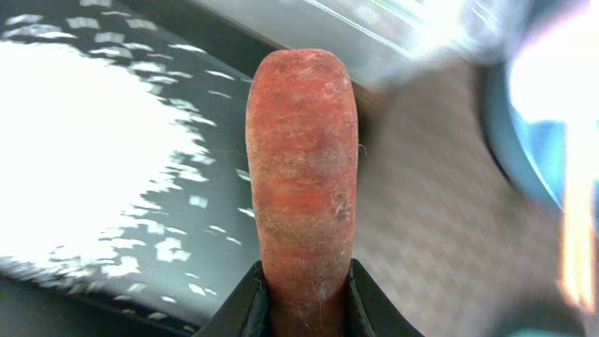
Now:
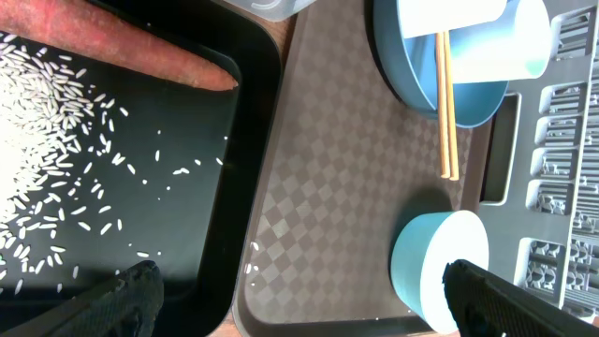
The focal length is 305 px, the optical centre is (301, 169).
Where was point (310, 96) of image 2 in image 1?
[397, 164]
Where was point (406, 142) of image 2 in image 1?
[517, 236]
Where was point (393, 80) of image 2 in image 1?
[504, 160]
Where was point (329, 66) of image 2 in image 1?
[425, 136]
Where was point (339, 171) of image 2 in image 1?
[420, 252]
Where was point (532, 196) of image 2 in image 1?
out of view
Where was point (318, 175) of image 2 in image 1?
[393, 251]
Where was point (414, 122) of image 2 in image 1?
[531, 213]
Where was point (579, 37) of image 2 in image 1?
out of view
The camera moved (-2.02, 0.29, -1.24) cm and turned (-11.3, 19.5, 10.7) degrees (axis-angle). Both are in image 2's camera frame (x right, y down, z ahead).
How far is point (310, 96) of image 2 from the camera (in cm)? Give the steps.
Match in image 1: (397, 164)
Lens distortion: small
Corrected for the turn = (397, 164) rotated by (11.3, -19.5, -10.7) degrees = (283, 96)
Shift in x = 283 - 310 = -27 px
Pixels from centre = 283 - 301 = -18 px
Depth = (focal length * move right - pixels from centre * move ahead) / shift = (305 * (-2.02) - (-18) * (-1.24)) / (-27) = (-616.1 - 22.32) / (-27) = -638.42 / (-27) = 23.6 cm
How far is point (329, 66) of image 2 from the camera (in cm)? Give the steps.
Match in image 1: (425, 136)
Lens distortion: small
Corrected for the turn = (425, 136) rotated by (11.3, -19.5, -10.7) degrees = (305, 65)
Shift in x = 305 - 329 = -24 px
Pixels from centre = 305 - 301 = 4 px
Depth = (focal length * move right - pixels from centre * move ahead) / shift = (305 * (-2.02) - 4 * (-1.24)) / (-24) = (-616.1 - (-4.96)) / (-24) = -611.14 / (-24) = 25.5 cm
